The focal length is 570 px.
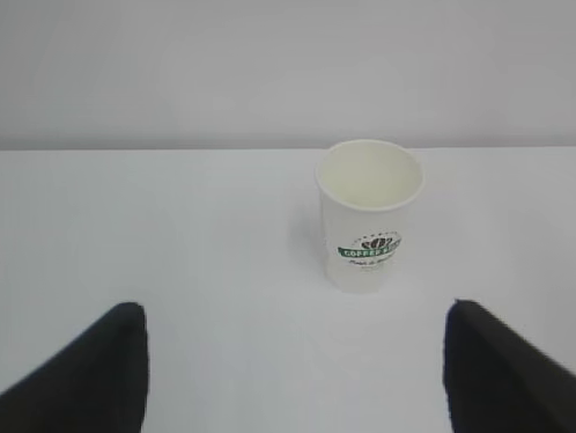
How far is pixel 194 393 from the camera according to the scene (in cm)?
44.8

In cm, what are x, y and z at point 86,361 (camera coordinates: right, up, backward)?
(-3.2, -2.3, -9.3)

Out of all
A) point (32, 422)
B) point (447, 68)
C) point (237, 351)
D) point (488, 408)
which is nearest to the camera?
point (32, 422)

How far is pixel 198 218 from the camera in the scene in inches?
23.43

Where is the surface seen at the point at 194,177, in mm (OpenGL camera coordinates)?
(-106, 44, -644)

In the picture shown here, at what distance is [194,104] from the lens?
0.672 m

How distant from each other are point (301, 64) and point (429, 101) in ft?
0.533

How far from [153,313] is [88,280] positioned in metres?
0.075

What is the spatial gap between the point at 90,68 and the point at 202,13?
0.484ft

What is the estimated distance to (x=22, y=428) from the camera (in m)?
0.075

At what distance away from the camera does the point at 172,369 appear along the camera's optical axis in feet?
1.518

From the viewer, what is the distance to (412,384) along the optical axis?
1.505 ft

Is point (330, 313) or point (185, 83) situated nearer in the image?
point (330, 313)

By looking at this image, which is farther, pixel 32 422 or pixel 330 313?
pixel 330 313

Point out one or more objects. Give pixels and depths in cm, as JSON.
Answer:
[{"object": "paper cup", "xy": [369, 213], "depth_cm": 43.4}, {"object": "white table", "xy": [147, 236], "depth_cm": 57.4}]

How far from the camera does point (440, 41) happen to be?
0.620 metres

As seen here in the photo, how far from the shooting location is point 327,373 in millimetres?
465

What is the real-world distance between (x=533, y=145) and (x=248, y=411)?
1.664 ft
